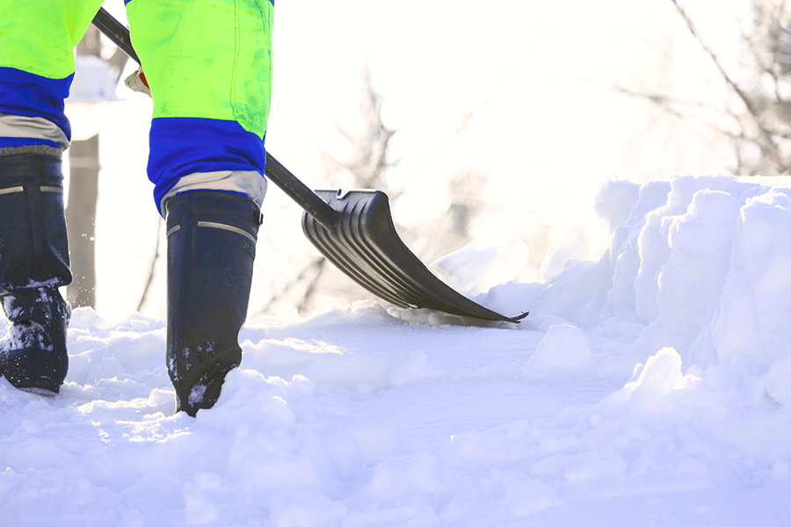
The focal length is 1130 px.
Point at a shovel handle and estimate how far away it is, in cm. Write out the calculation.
Location: (271, 162)
Edge pixels: (97, 16), (336, 223)
Span in the image = √((336 − 97)² + (223 − 16)²) = 316 px
Real span ≈ 55.3 cm
Depth = focal length × real span / span in the image = 1130 × 55.3 / 316 = 197.8 cm
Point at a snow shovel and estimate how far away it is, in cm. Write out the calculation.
Location: (353, 233)
Edge pixels: (93, 22), (518, 321)
Span in the image = √((518 − 93)² + (321 − 22)²) = 520 px
Real span ≈ 96.6 cm
Depth = focal length × real span / span in the image = 1130 × 96.6 / 520 = 209.9 cm
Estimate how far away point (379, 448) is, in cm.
135.4
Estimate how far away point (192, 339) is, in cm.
140.3
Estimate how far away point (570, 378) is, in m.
1.576
